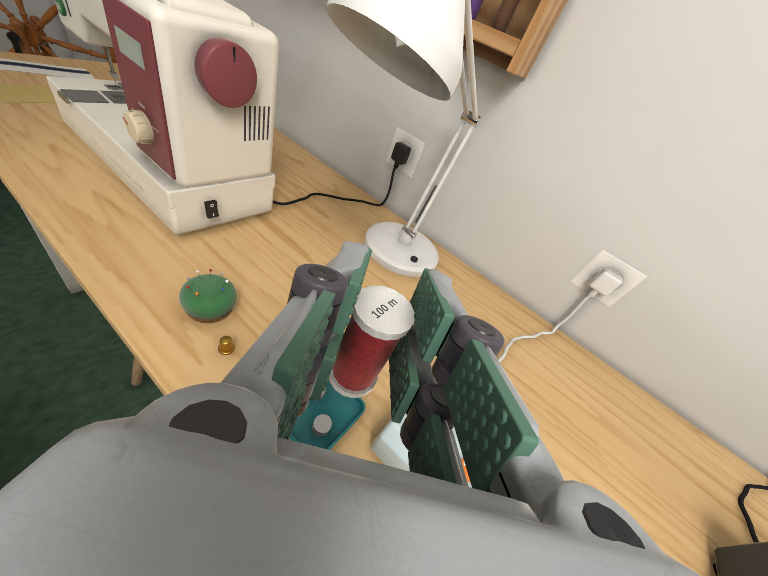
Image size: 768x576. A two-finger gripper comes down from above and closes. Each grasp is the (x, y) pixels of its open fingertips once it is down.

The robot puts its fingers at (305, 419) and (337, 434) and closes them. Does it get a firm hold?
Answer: Yes

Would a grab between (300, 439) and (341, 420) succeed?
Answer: Yes

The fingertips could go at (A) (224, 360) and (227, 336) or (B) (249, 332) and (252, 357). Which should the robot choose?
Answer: A

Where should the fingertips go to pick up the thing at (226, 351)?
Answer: [[198, 359], [251, 337]]

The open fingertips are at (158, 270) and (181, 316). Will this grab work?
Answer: No

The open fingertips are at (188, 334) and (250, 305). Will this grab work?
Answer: No

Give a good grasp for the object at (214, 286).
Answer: [[170, 306], [244, 298]]

